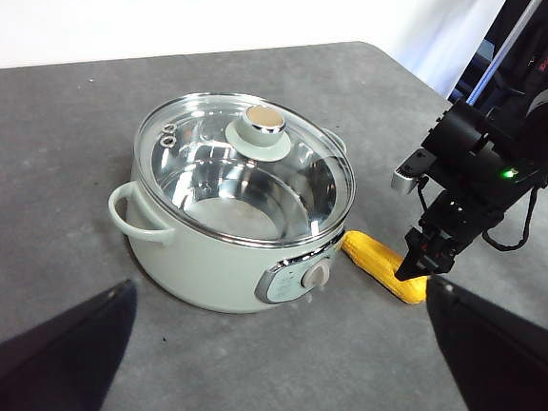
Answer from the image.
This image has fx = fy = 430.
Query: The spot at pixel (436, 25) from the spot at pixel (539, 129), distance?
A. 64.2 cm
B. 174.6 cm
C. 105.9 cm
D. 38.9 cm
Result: C.
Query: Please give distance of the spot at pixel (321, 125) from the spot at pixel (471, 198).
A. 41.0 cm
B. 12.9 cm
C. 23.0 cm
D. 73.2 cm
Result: A.
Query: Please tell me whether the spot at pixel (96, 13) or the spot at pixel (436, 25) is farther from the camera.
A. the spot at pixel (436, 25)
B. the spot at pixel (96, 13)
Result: A.
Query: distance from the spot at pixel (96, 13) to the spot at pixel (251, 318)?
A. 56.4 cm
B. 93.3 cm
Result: A.
